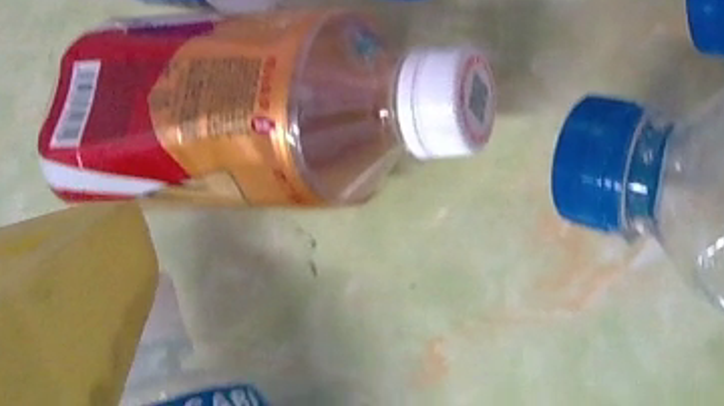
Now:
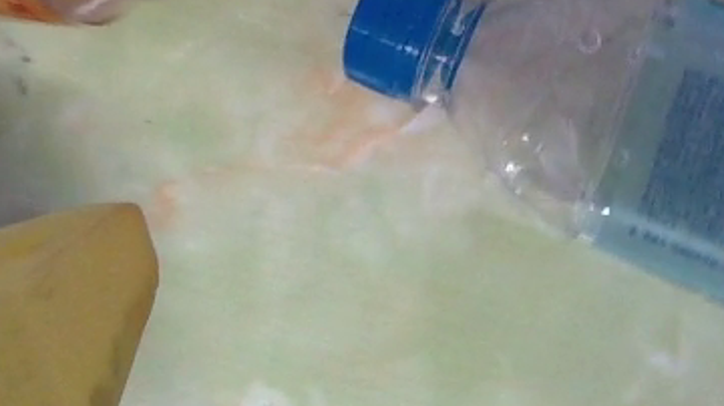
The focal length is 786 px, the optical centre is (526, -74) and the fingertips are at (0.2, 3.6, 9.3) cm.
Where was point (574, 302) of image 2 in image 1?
out of view
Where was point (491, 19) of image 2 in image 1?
[676, 142]
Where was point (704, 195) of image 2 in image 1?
out of view
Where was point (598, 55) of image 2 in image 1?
out of view
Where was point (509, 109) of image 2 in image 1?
[705, 226]
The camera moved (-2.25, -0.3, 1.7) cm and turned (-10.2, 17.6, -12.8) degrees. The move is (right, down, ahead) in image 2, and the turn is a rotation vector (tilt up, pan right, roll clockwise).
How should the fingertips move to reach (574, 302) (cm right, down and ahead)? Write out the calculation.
Same point in image 1: out of view, so can't triangulate
Depth: about 18.8 cm
Right of the camera = (x - centre x) * depth / focal length = (574 - 526) * 18.8 / 786 = 1.1 cm
Down from the camera = (y - centre y) * depth / focal length = (302 - (-74)) * 18.8 / 786 = 9.0 cm
Offset = (right, down, depth) - fingertips = (1.1, 9.0, 18.8) - (0.2, 3.6, 9.3) = (0.9, 5.4, 9.5) cm
Would the fingertips close on that exact spot? no
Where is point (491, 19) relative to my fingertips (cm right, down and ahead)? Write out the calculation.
Same point in image 1: (676, 142)
Lens distortion: small
Corrected for the turn = (676, 142) rotated by (10.2, -17.6, 12.8) degrees = (398, -3)
Parallax in x = 398 - 491 = -93 px
Pixels from centre = 398 - 526 = -128 px
Depth = (focal length * move right - pixels from centre * move ahead) / parallax = (786 * (-2.25) - (-128) * 1.7) / (-93) = (-1768.5 - (-217.6)) / (-93) = -1550.9 / (-93) = 16.7 cm
Right of the camera = (x - centre x) * depth / focal length = (491 - 526) * 16.7 / 786 = -0.7 cm
Down from the camera = (y - centre y) * depth / focal length = (19 - (-74)) * 16.7 / 786 = 2.0 cm
Offset = (right, down, depth) - fingertips = (-0.7, 2.0, 16.7) - (0.2, 3.6, 9.3) = (-0.9, -1.6, 7.4) cm
Would the fingertips close on that exact spot? no
